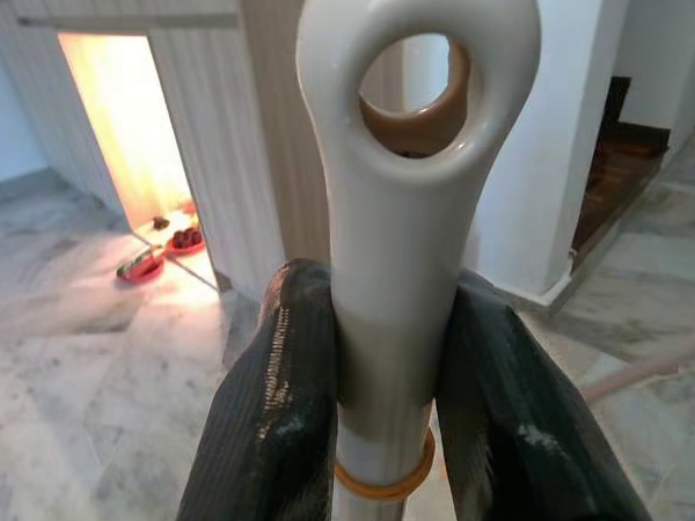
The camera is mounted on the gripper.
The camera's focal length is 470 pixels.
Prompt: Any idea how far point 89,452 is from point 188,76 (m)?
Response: 0.815 m

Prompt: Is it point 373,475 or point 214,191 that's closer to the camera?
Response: point 373,475

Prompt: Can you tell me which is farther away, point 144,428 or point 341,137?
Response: point 144,428

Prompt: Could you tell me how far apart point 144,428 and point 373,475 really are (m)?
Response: 1.083 m

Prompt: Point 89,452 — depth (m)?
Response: 0.996 m

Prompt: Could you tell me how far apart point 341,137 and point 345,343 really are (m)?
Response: 0.036 m

